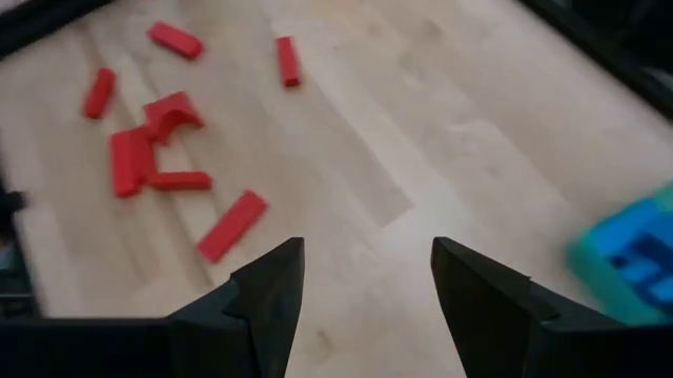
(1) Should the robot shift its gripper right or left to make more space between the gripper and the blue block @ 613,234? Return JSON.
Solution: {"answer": "left"}
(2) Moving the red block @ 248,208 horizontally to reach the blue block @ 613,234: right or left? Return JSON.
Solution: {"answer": "right"}
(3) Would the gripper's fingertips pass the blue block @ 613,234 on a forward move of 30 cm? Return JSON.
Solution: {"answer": true}
